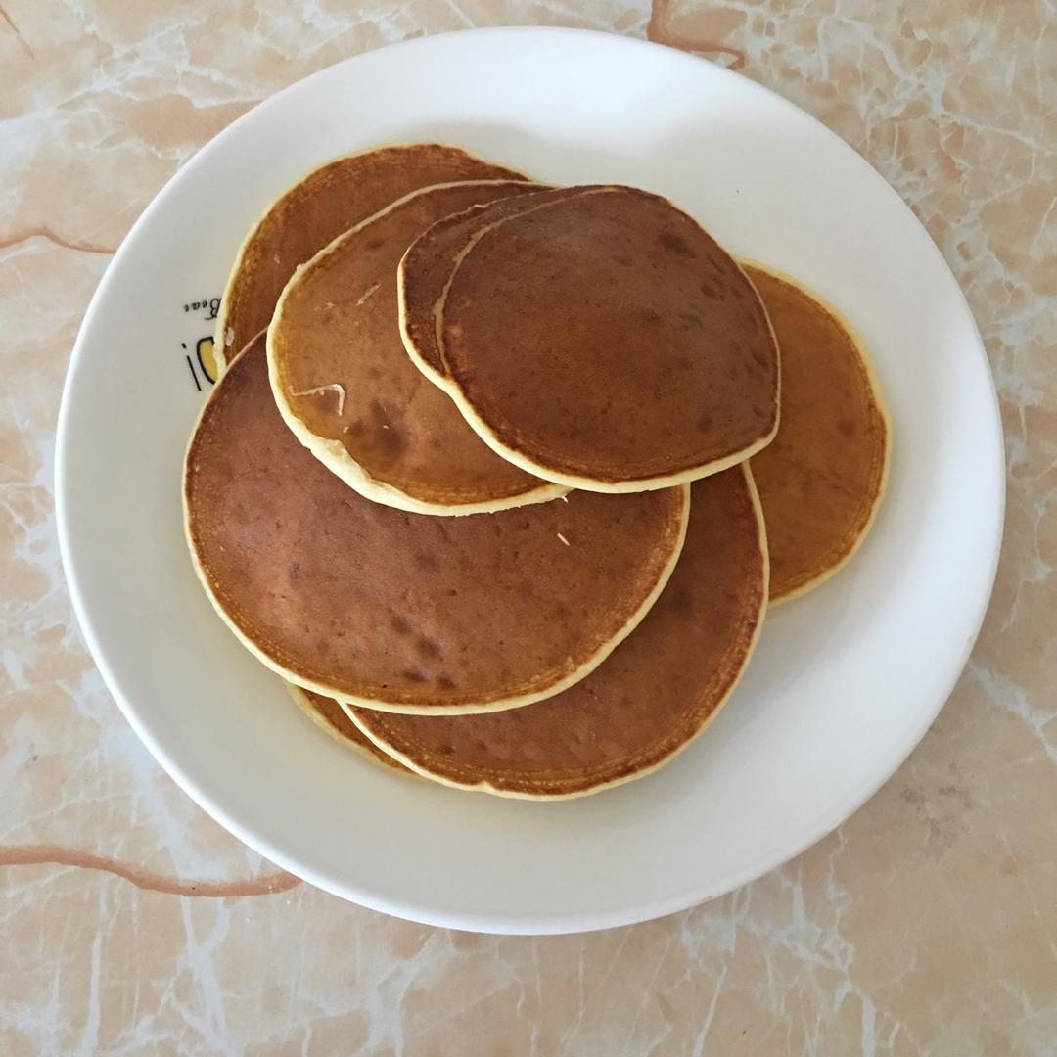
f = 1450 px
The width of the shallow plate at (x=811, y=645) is 24cm.
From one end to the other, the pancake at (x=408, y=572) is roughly 12cm.
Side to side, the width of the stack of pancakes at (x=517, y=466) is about 17cm.
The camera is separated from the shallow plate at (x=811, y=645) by 39cm.
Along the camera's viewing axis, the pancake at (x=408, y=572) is 37cm out.
